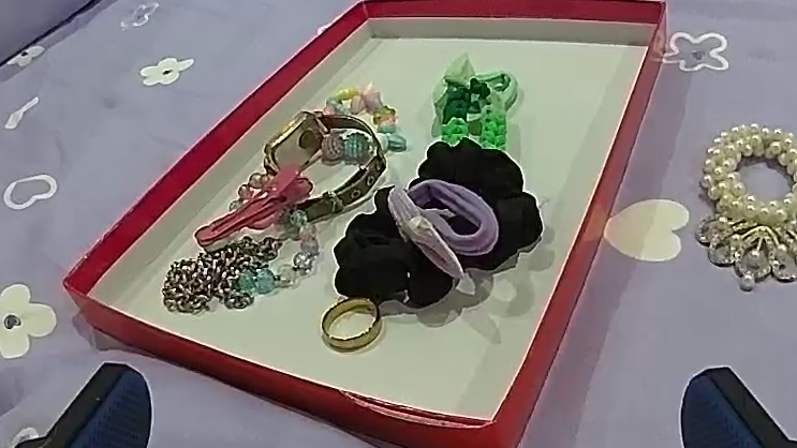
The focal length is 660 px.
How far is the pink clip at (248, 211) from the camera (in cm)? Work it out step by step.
Physical size ~ 5.8 cm
Opposite edges: (197, 239), (308, 179)
Size in the image = sqrt((308 - 197)**2 + (239 - 179)**2) = 126 px
Depth = focal length * physical size / size in the image = 660 * 5.8 / 126 = 30.4 cm
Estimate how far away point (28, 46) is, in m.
0.598
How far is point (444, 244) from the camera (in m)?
0.232
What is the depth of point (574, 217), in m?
0.269
